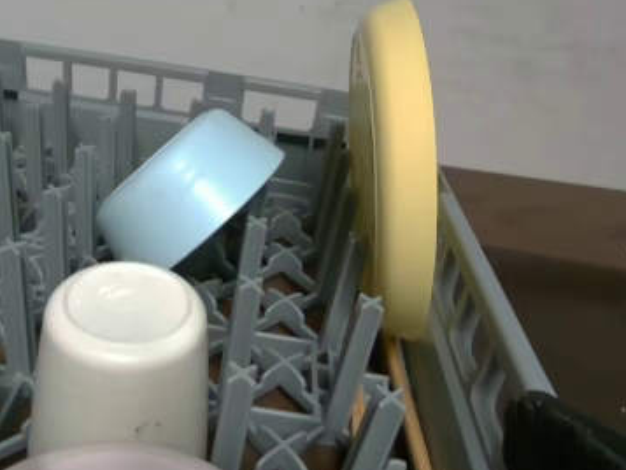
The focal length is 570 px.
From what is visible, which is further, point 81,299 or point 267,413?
point 267,413

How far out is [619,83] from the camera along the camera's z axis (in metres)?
0.617

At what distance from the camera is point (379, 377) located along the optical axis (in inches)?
12.84

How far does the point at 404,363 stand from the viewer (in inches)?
13.36

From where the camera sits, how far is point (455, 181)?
2.019 ft

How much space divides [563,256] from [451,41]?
22.9 centimetres

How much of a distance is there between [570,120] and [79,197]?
1.683 ft

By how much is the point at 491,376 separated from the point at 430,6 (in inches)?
16.20

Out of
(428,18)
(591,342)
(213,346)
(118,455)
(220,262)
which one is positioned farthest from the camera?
(428,18)

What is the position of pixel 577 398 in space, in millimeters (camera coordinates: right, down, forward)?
(156, 98, 369)

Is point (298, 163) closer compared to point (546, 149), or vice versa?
point (298, 163)

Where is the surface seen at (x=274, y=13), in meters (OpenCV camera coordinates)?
(-0.038, -0.214, 0.546)

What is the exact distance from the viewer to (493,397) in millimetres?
255

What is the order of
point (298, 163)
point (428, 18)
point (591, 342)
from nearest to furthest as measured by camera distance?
point (591, 342) < point (298, 163) < point (428, 18)

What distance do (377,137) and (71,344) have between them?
0.486 feet

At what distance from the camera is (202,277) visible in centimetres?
38.5

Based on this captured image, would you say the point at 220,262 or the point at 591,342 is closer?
the point at 220,262

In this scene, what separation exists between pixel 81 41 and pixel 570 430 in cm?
57.2

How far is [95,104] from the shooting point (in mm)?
467

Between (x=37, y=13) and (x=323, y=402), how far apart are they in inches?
18.22

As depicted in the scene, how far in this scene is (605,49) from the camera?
0.597m

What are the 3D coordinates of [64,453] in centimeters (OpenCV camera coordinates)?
(-7.1, 6.3, 15.5)

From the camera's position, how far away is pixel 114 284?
204 millimetres
